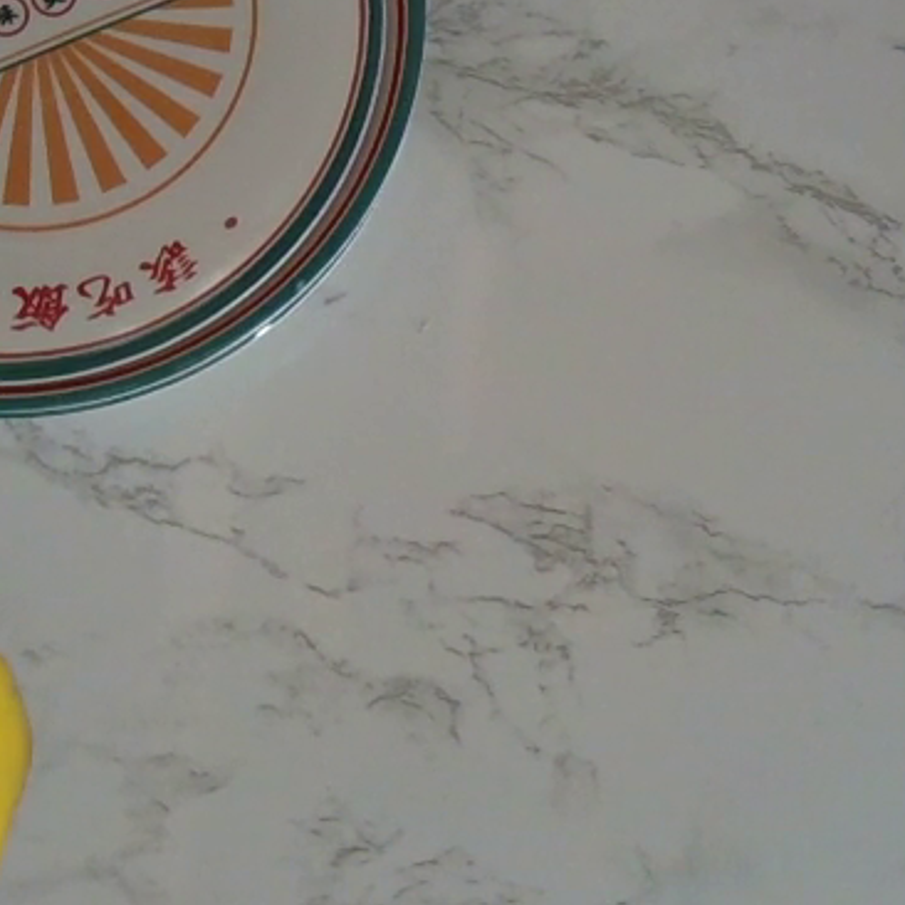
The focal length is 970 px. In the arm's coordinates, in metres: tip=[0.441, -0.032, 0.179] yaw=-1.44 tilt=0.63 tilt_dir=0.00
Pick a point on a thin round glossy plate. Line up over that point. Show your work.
Thin round glossy plate: at (65, 82)
Going straight down, the gripper lands at: (456, 586)
Gap right in the image ≈ -0.101 m
Gap up in the image ≈ 0.126 m
Image right, in the arm's axes = (cos(yaw), sin(yaw)) = (cos(-1.44), sin(-1.44)) = (0.130, -0.991)
Image up, in the arm's axes = (-sin(yaw), cos(yaw)) = (0.991, 0.130)
Move = gap right × image right + gap up × image up = -0.101 × (0.130, -0.991) + 0.126 × (0.991, 0.130) = (0.112, 0.116) m
New position = tip + move = (0.441, -0.032) + (0.112, 0.116) = (0.553, 0.084) m
Length of the move = √(0.112² + 0.116²) = 0.161 m
Already lined up (within 0.02 m)? 0.161 ≥ 0.02, so no
